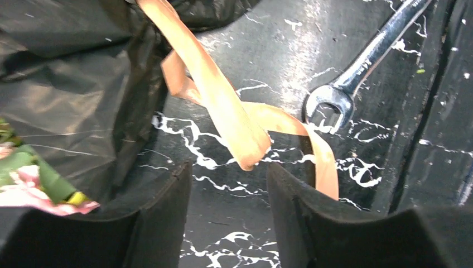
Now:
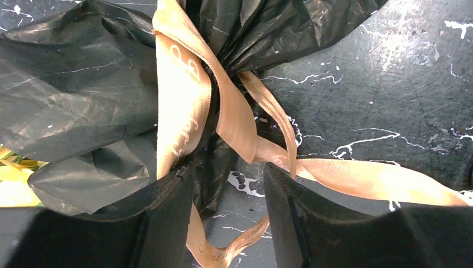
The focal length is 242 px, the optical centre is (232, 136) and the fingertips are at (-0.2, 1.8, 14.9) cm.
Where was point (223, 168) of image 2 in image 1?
[150, 109]
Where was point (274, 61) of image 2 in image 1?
[191, 21]
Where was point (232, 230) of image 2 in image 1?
[148, 168]
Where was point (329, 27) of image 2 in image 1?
[224, 10]
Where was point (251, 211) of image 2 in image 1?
[165, 147]
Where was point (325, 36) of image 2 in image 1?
[222, 14]
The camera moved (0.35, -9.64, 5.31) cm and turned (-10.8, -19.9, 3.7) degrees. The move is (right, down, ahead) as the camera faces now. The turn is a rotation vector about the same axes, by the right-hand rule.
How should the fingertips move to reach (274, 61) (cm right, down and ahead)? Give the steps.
Same point in image 1: (191, 21)
Lens distortion: small
Without the rotation = (191, 21) rotated by (10.8, 19.9, -3.7) degrees = (266, -40)
Shift in y = -40 − 61 = -101 px
Pixels from centre = -40 − 136 = -176 px
Depth = (focal length × move down − pixels from centre × move ahead) / shift = (242 × (-9.64) − (-176) × 5.31) / (-101) = (-2332.88 − (-934.56)) / (-101) = -1398.32 / (-101) = 13.8 cm
Right of the camera = (x − centre x) × depth / focal length = (274 − 232) × 13.8 / 242 = 2.4 cm
Down from the camera = (y − centre y) × depth / focal length = (61 − 136) × 13.8 / 242 = -4.3 cm
From the fingertips = (right, down, depth) − fingertips = (2.4, -4.3, 13.8) − (-0.2, 1.8, 14.9) = (2.6, -6.1, -1.1) cm
Between the fingers? no
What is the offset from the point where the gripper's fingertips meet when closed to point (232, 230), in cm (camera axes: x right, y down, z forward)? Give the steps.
Same point in image 1: (148, 168)
Lens distortion: small
Without the rotation = (148, 168) rotated by (10.8, 19.9, -3.7) degrees = (236, 124)
Shift in y = 124 − 230 = -106 px
Pixels from centre = 124 − 136 = -12 px
Depth = (focal length × move down − pixels from centre × move ahead) / shift = (242 × (-9.64) − (-12) × 5.31) / (-106) = (-2332.88 − (-63.72)) / (-106) = -2269.16 / (-106) = 21.4 cm
Right of the camera = (x − centre x) × depth / focal length = (232 − 232) × 21.4 / 242 = 0.0 cm
Down from the camera = (y − centre y) × depth / focal length = (230 − 136) × 21.4 / 242 = 8.3 cm
From the fingertips = (right, down, depth) − fingertips = (0.0, 8.3, 21.4) − (-0.2, 1.8, 14.9) = (0.2, 6.5, 6.5) cm
Between the fingers? no
